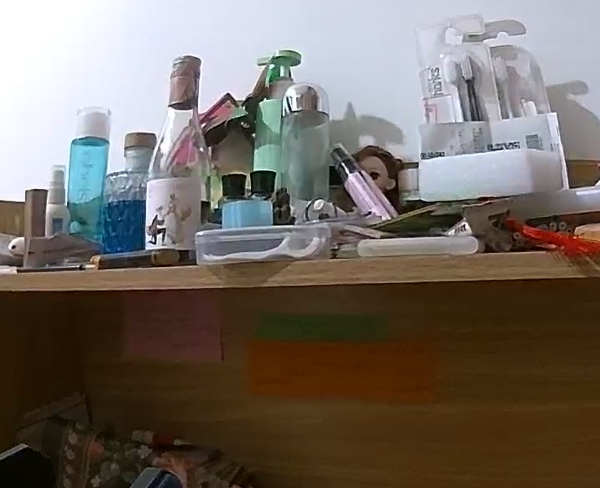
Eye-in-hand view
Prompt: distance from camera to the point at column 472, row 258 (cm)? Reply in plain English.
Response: That's 27.2 centimeters.

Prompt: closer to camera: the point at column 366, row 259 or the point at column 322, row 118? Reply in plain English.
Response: The closer one is the point at column 366, row 259.

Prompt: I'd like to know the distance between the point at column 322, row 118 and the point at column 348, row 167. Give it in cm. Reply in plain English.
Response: Close to 4.8 centimeters.

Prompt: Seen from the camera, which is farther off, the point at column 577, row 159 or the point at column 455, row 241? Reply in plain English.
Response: That would be the point at column 577, row 159.

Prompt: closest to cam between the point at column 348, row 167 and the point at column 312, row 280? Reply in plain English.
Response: The closer one is the point at column 312, row 280.

